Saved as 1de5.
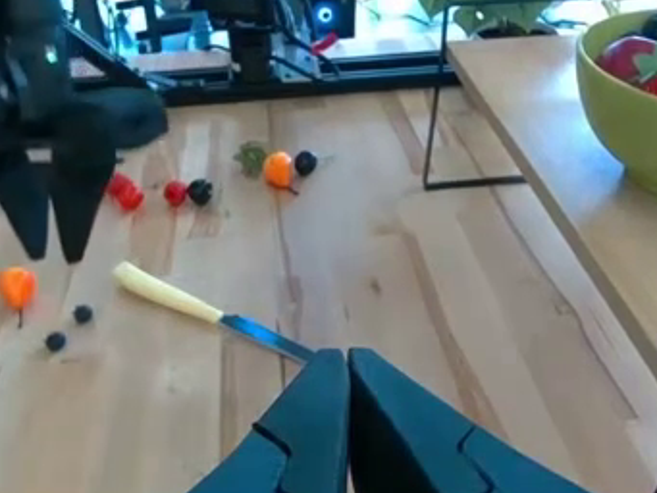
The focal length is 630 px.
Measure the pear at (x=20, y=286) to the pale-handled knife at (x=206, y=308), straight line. 15.3cm or so.
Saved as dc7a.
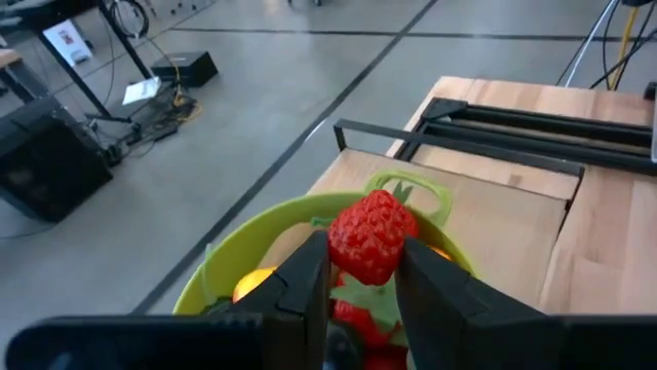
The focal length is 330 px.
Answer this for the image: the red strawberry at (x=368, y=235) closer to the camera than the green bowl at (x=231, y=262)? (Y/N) Y
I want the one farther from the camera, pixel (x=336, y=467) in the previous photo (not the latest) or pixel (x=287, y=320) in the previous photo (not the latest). Pixel (x=287, y=320) in the previous photo (not the latest), it's more distant.
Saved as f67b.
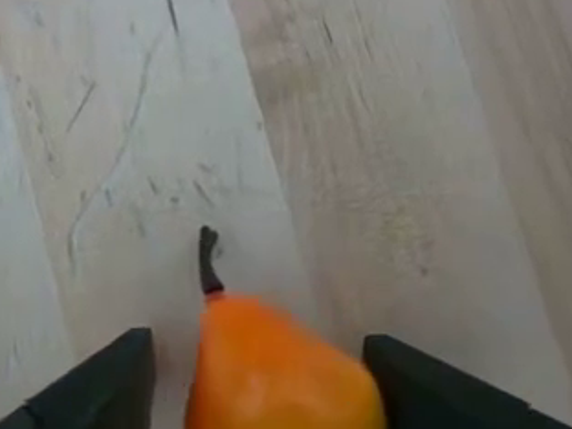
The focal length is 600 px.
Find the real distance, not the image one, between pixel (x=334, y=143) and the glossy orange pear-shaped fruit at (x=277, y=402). The distance is about 5.5cm.
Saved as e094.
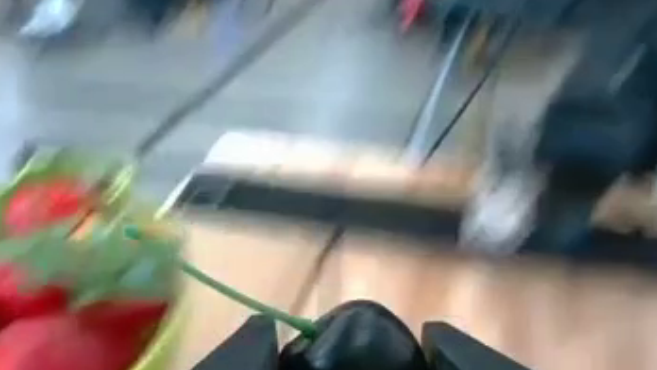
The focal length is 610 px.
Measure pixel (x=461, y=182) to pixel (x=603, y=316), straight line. The distance is about 23.7cm.
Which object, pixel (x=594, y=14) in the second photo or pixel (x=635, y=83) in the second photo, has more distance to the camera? Pixel (x=594, y=14) in the second photo is further away.
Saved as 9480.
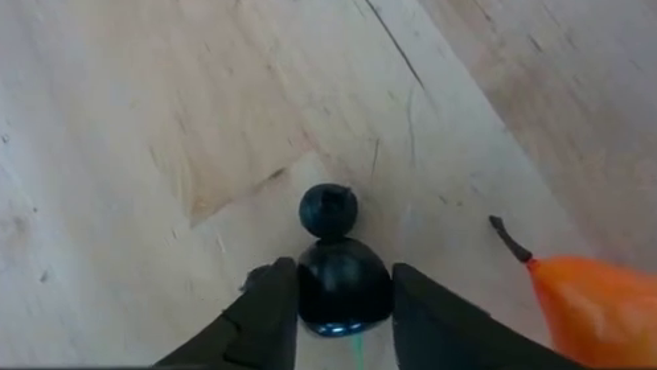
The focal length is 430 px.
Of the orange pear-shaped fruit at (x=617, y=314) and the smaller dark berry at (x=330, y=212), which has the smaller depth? The orange pear-shaped fruit sits closer.
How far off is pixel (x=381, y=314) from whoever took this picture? 10.4cm.
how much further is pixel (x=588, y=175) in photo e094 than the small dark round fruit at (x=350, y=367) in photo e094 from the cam It's 43.0cm farther away.
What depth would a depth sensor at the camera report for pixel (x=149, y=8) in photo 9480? Depth: 13.1cm.
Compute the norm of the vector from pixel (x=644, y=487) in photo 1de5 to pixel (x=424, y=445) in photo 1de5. About 37.2cm, straight-line.
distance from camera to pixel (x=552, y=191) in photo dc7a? I'd estimate 42.6cm.
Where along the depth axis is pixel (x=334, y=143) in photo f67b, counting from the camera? Looks like 12.0cm.
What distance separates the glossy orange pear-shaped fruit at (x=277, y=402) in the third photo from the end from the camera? Around 8.4cm.
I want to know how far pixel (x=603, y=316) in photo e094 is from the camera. 51.5cm, roughly.
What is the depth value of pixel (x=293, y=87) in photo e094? Depth: 351.6cm.
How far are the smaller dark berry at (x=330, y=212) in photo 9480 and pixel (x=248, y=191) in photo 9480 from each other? It's about 2.7cm.
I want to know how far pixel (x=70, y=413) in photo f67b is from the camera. About 6.8cm from the camera.
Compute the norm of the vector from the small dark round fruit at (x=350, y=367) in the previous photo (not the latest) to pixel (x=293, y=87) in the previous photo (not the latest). About 347.5cm apart.
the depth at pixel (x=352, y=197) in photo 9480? Looks like 11.3cm.
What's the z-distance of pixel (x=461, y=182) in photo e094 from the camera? I'd estimate 70.8cm.
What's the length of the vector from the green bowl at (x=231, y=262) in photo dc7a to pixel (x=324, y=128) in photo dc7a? My estimate is 205.6cm.
